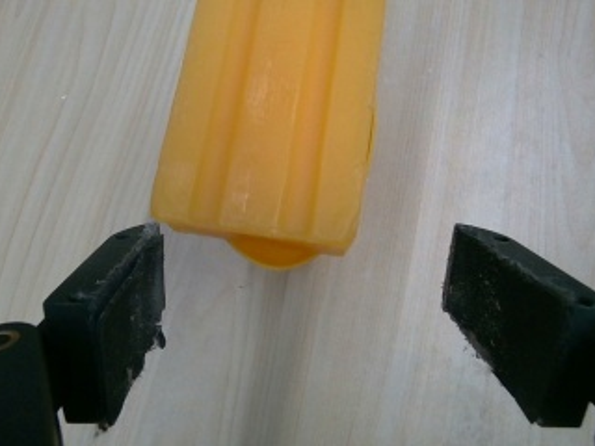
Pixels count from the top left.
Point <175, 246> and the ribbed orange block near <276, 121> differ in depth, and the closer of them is the ribbed orange block near <276, 121>.
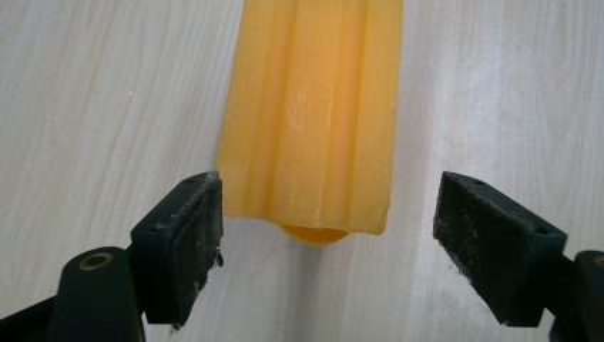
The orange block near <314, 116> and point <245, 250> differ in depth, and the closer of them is the orange block near <314, 116>.
